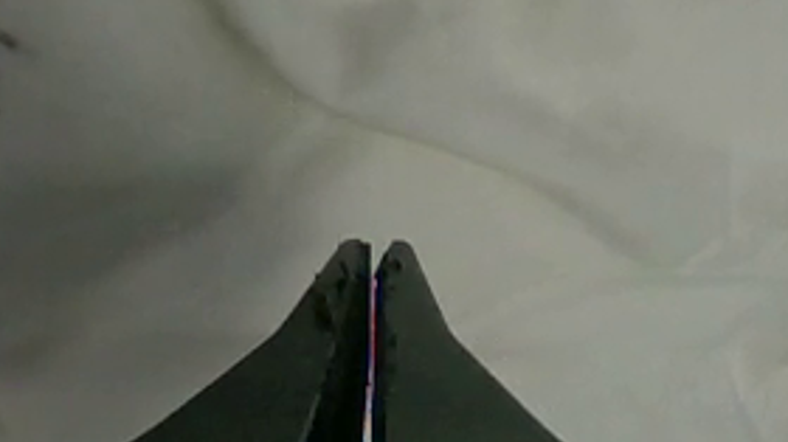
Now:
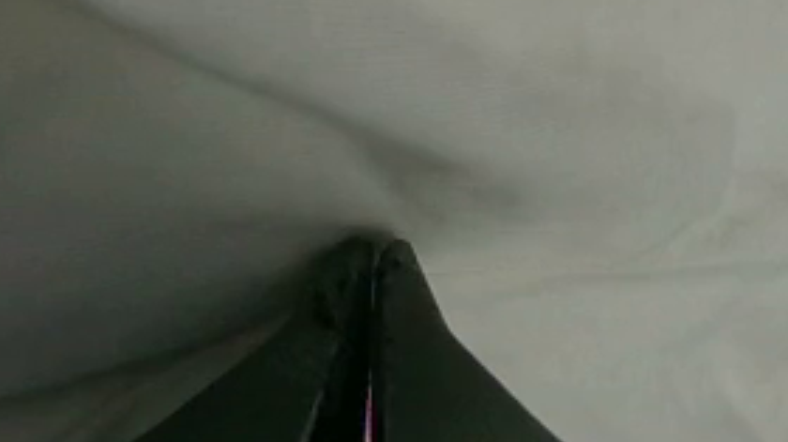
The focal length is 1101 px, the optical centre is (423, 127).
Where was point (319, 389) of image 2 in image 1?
on the gripper
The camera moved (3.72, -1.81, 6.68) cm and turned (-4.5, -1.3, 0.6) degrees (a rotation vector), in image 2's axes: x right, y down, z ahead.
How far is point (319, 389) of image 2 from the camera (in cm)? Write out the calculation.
In image 1: it moves with the camera, so can't triangulate
Estimated depth ≈ 9.4 cm
